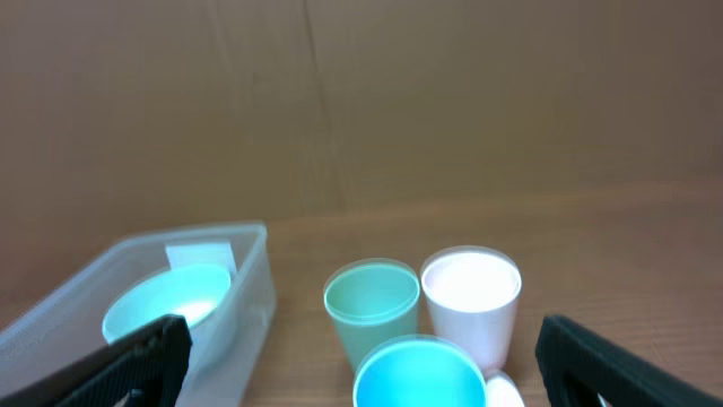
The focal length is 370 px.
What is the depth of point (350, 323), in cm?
27.0
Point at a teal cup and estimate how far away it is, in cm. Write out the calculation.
Pixel: (373, 287)
Opposite edges: (334, 325), (419, 287)
Apparent size = √((419 − 334)² + (325 − 287)²) = 93 px
Real size ≈ 7.6 cm
Distance = focal length × real size / apparent size = 370 × 7.6 / 93 = 30.2 cm
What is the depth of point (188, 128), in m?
0.61
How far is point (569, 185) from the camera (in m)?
0.59
